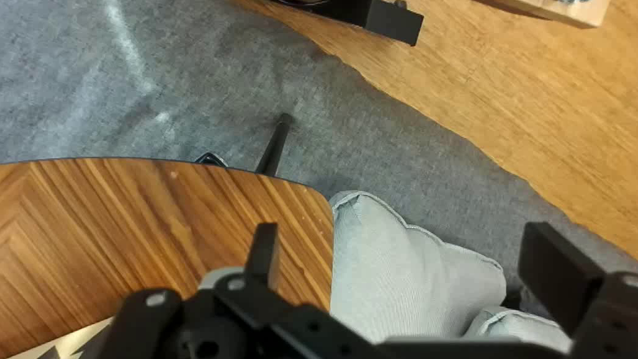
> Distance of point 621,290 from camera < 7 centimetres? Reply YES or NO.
NO.
